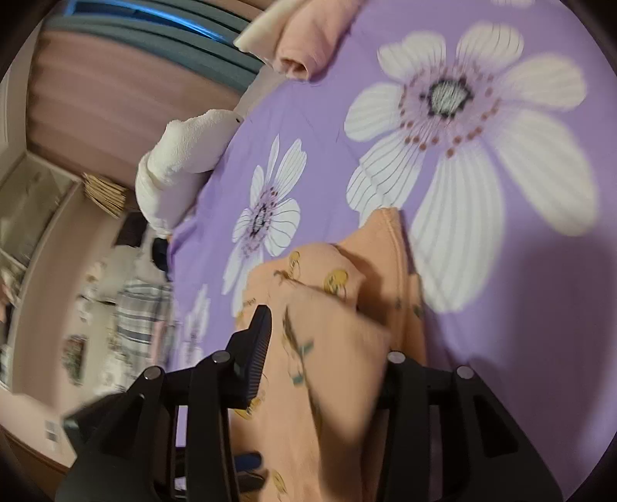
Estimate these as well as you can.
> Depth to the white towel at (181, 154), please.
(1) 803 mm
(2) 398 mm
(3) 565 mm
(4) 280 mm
2
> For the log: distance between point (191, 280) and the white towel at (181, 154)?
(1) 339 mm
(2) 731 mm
1
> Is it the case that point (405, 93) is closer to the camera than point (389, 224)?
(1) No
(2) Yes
1
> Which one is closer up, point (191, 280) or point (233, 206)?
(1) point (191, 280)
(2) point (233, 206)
2
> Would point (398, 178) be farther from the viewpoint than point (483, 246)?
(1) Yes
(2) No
1
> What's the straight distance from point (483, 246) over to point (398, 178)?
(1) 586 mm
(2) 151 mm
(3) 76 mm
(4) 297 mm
3
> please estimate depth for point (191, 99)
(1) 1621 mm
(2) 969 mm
2
